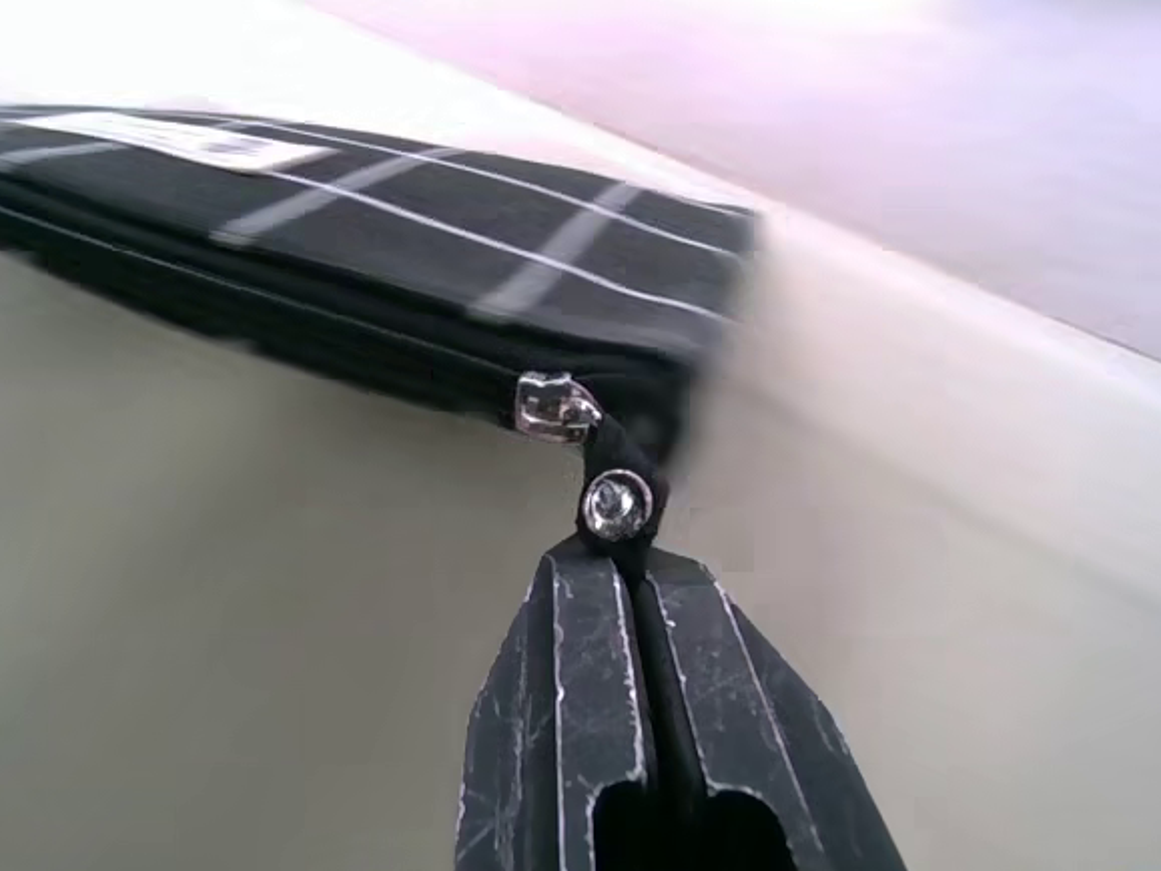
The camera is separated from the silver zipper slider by 3.8 inches.
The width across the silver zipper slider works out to 0.4 inches.
